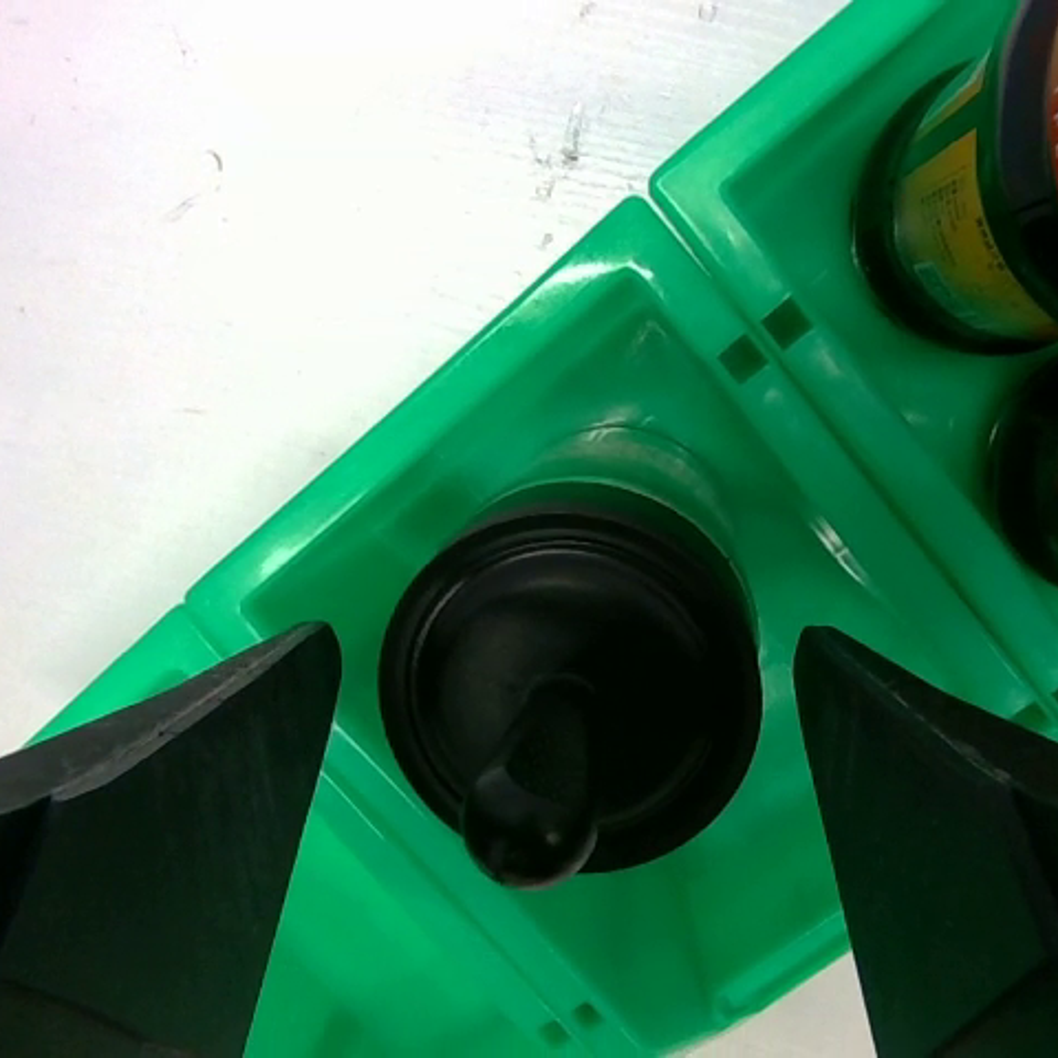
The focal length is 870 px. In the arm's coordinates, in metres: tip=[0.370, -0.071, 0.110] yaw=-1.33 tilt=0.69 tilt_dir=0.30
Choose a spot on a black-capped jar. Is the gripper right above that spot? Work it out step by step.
Black-capped jar: pixel (571, 691)
Spot straight below the gripper: (565, 640)
Gap right in the picture ≈ 0.003 m
Gap up in the picture ≈ 0.002 m
Picture right, in the arm's axes = (cos(yaw), sin(yaw)) = (cos(-1.33), sin(-1.33)) = (0.238, -0.971)
Picture up, in the arm's axes = (-sin(yaw), cos(yaw)) = (0.971, 0.238)
Move = gap right × picture right + gap up × picture up = 0.003 × (0.238, -0.971) + 0.002 × (0.971, 0.238) = (0.003, -0.002) m
Target = tip + move = (0.370, -0.071) + (0.003, -0.002) = (0.373, -0.073) m
Length of the move = √(0.003² + (-0.002)²) = 0.004 m
Lined up (within 0.02 m)? 0.004 < 0.02, so yes
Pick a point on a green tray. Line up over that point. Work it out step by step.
Green tray: pixel (629, 276)
Spot straight below the gripper: (565, 640)
Gap right in the picture ≈ 0.010 m
Gap up in the picture ≈ 0.062 m
Picture right, in the arm's axes = (cos(yaw), sin(yaw)) = (cos(-1.33), sin(-1.33)) = (0.238, -0.971)
Picture up, in the arm's axes = (-sin(yaw), cos(yaw)) = (0.971, 0.238)
Move = gap right × picture right + gap up × picture up = 0.010 × (0.238, -0.971) + 0.062 × (0.971, 0.238) = (0.063, 0.005) m
Target = tip + move = (0.370, -0.071) + (0.063, 0.005) = (0.433, -0.066) m
Length of the move = √(0.063² + 0.005²) = 0.063 m
Lined up before moving (within 0.02 m)? 0.063 ≥ 0.02, so no
